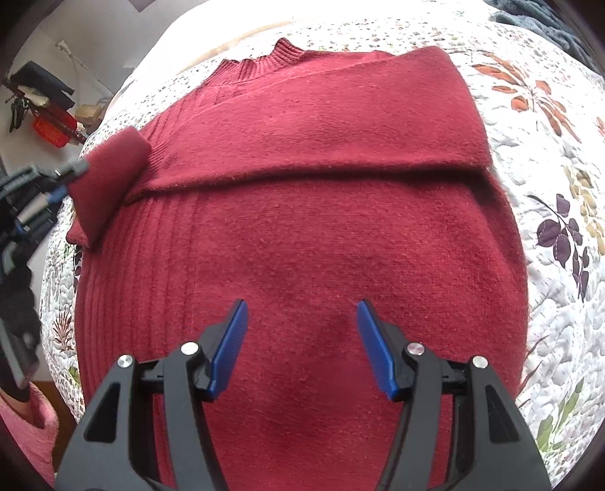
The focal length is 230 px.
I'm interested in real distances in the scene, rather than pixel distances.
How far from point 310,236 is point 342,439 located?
14.0cm

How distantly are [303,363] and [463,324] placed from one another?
0.330 feet

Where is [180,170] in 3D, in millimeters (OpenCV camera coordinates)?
(-126, -80, 206)

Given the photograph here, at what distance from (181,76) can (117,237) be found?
15.13 inches

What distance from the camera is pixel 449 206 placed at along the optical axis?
0.428ft

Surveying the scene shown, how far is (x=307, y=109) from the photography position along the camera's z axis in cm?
18.5

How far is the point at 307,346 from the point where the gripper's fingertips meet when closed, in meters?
0.024

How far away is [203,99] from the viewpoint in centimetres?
25.3

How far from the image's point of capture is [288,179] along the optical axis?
0.166m

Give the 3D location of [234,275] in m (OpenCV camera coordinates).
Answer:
(-0.049, 0.019, 0.160)

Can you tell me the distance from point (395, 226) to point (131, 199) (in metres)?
0.283

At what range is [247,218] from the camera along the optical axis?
0.167 meters

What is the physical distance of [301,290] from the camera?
0.144 m

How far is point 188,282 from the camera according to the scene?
6.61 inches

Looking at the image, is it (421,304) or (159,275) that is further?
(159,275)

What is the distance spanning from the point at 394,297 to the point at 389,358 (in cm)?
6.0

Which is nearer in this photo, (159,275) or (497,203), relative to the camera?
(497,203)

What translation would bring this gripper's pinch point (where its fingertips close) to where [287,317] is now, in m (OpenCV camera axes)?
(-0.011, 0.007, 0.012)

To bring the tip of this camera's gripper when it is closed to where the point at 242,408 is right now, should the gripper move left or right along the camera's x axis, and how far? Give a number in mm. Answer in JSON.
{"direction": "left", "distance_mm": 45}

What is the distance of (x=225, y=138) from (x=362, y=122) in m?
0.131

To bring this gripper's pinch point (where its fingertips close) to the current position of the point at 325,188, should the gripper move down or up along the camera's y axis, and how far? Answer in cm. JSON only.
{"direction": "up", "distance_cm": 7.8}

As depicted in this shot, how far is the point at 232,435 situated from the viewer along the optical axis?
13.0 cm

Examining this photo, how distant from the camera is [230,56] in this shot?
302 millimetres

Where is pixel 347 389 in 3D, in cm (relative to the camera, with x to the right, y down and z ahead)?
(2.6, 8.5, 12.1)

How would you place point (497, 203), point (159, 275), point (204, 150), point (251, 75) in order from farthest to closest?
point (251, 75)
point (204, 150)
point (159, 275)
point (497, 203)

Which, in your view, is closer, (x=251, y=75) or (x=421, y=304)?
(x=421, y=304)

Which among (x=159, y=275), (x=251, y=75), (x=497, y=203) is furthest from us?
(x=251, y=75)
